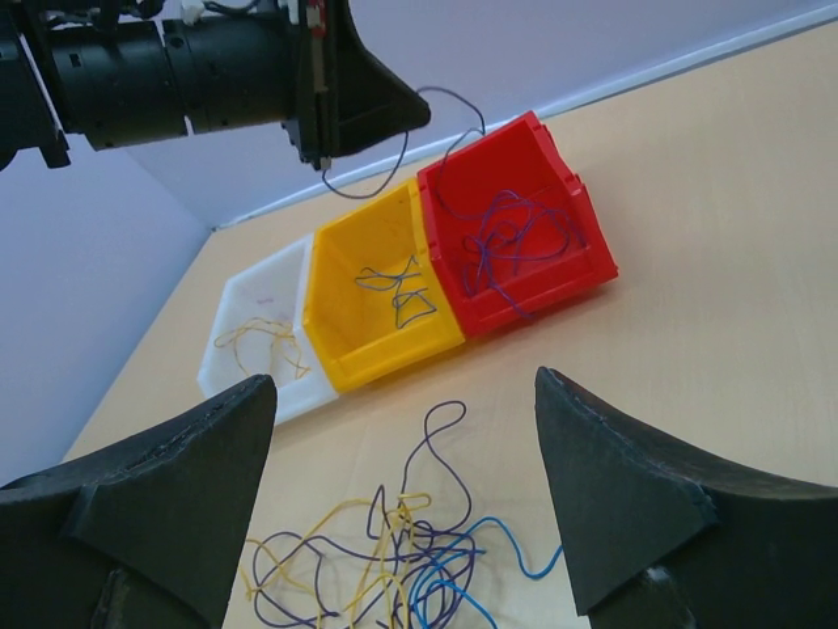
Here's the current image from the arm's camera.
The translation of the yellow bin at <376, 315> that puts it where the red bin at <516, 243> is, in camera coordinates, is 13.1 centimetres right, 6.6 centimetres up and 3.7 centimetres back.
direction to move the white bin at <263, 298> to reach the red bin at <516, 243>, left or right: right
